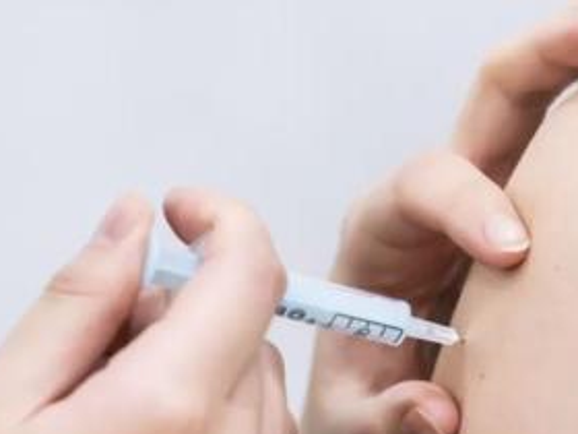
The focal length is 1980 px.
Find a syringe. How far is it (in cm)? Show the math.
Position in the image: (314, 302)
Opposite edges: (149, 261), (459, 339)
Span in the image = √((459 − 149)² + (339 − 261)²) = 320 px
True span ≈ 8.2 cm
Distance from the camera = focal length × true span / span in the image = 1980 × 8.2 / 320 = 50.7 cm
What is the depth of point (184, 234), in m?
0.488
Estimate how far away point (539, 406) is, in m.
0.477
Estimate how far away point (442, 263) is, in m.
0.602
